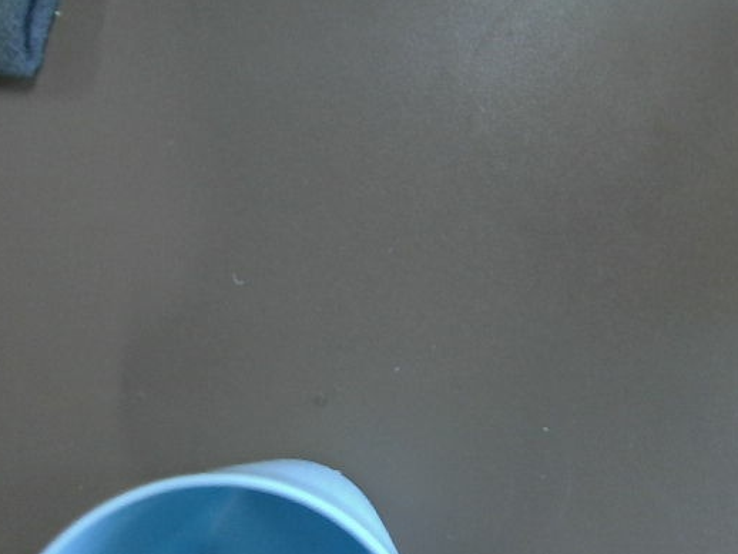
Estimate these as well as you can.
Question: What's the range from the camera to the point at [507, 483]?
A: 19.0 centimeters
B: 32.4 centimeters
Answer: A: 19.0 centimeters

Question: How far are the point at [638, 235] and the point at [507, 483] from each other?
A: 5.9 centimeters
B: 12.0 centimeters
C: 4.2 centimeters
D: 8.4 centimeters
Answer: D: 8.4 centimeters

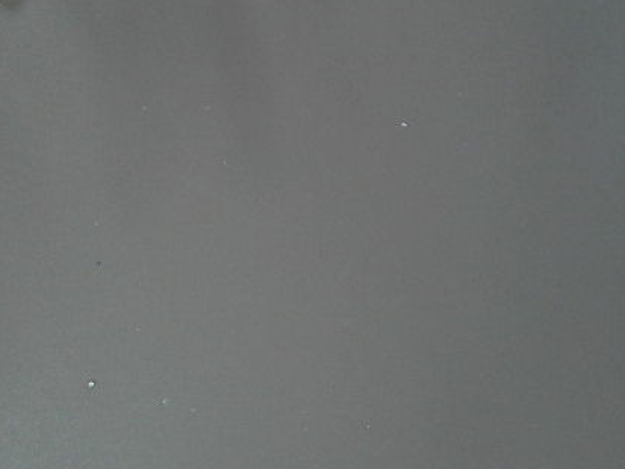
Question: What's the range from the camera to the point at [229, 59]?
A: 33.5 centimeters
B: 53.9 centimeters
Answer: A: 33.5 centimeters

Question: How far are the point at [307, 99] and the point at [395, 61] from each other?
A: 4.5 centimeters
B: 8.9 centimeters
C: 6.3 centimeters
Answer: A: 4.5 centimeters

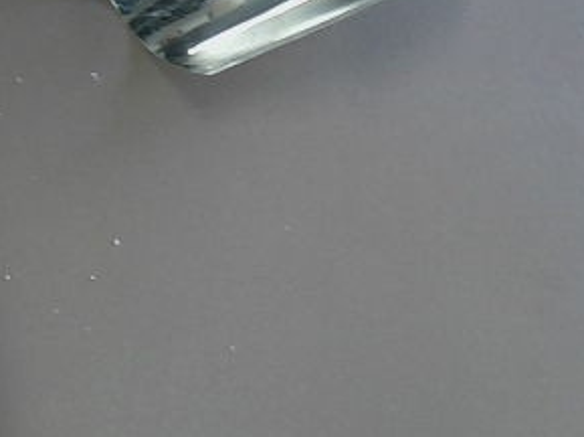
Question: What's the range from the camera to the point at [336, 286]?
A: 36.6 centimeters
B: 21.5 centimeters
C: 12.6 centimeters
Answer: A: 36.6 centimeters

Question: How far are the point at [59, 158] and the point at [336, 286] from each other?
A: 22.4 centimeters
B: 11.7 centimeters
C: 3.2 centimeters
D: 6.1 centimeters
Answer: B: 11.7 centimeters

